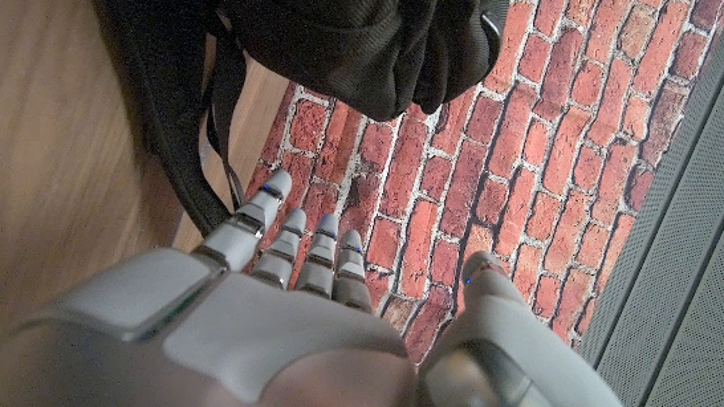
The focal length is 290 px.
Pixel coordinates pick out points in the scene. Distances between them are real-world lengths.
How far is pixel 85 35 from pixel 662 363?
165.3 cm

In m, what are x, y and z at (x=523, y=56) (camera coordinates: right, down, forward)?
(0.332, -0.280, 0.639)

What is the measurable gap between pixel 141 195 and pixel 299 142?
0.354m

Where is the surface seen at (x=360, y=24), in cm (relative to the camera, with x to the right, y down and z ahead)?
(-0.1, -6.6, 12.2)

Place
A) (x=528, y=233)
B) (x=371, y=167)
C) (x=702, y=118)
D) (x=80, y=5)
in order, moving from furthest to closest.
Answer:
1. (x=702, y=118)
2. (x=528, y=233)
3. (x=371, y=167)
4. (x=80, y=5)

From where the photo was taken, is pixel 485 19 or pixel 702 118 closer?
pixel 485 19

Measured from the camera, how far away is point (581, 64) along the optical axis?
0.663 m

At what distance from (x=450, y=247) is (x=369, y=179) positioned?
0.214m

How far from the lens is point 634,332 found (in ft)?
3.920

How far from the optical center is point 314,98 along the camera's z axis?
555 mm

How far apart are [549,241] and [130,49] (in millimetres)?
755

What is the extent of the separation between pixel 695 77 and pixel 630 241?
90.8 cm

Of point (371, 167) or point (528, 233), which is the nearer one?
point (371, 167)

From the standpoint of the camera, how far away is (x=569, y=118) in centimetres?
66.2

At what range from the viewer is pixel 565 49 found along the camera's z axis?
25.82 inches

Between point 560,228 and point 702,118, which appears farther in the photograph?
point 702,118

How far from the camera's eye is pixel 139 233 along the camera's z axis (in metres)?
0.231

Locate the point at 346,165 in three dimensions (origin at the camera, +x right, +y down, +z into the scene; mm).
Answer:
(-30, -66, 561)

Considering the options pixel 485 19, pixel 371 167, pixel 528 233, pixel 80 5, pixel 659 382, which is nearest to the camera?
pixel 80 5

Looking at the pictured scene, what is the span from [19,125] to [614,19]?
933mm

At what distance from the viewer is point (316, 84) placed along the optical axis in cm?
18.0

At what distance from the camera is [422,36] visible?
0.160 m

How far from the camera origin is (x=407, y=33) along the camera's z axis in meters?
0.154
